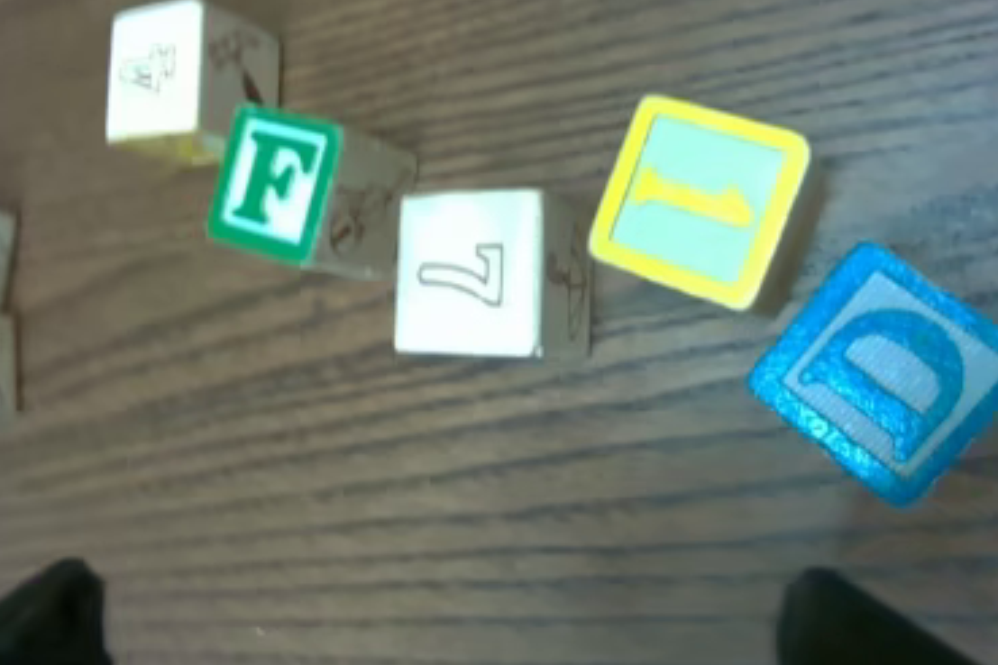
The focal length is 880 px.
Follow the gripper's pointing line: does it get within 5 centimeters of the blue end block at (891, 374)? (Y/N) N
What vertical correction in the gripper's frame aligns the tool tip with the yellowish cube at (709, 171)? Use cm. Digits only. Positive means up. 2.9
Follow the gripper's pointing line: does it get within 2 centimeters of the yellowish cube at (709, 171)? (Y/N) N
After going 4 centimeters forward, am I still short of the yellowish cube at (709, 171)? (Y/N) Y
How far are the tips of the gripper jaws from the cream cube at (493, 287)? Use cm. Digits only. 7.4
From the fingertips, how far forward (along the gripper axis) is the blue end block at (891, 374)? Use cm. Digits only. 4.0
